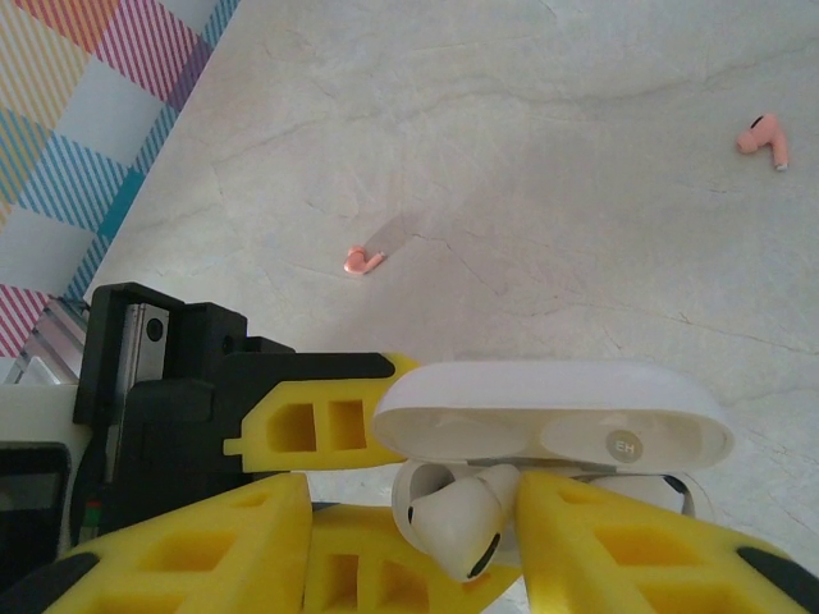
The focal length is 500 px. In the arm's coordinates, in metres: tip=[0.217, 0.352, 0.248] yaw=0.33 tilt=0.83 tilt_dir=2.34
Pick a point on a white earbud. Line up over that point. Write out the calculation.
White earbud: pixel (451, 517)
Where the gripper would land: (418, 496)
Error right in the image ~ 0.007 m
Error up in the image ~ -0.004 m
Image right, in the arm's axes = (cos(yaw), sin(yaw)) = (cos(0.33), sin(0.33)) = (0.946, 0.324)
Image up, in the arm's axes = (-sin(yaw), cos(yaw)) = (-0.324, 0.946)
Move = error right * image right + error up * image up = 0.007 * (0.946, 0.324) + (-0.004) * (-0.324, 0.946) = (0.008, -0.002) m
Goal = tip + move = (0.217, 0.352) + (0.008, -0.002) = (0.225, 0.350) m
Distance to move = sqrt(0.008**2 + (-0.002)**2) = 0.008 m
Already lined up (within 0.02 m)? 0.008 < 0.02, so yes
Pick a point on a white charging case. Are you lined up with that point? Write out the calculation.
White charging case: pixel (552, 429)
Where the gripper would land: (418, 496)
Error right in the image ~ 0.026 m
Error up in the image ~ 0.012 m
Image right, in the arm's axes = (cos(yaw), sin(yaw)) = (cos(0.33), sin(0.33)) = (0.946, 0.324)
Image up, in the arm's axes = (-sin(yaw), cos(yaw)) = (-0.324, 0.946)
Move = error right * image right + error up * image up = 0.026 * (0.946, 0.324) + 0.012 * (-0.324, 0.946) = (0.021, 0.020) m
Goal = tip + move = (0.217, 0.352) + (0.021, 0.020) = (0.238, 0.372) m
Distance to move = sqrt(0.021**2 + 0.020**2) = 0.029 m
Lined up (within 0.02 m)? 0.029 >= 0.02, so no
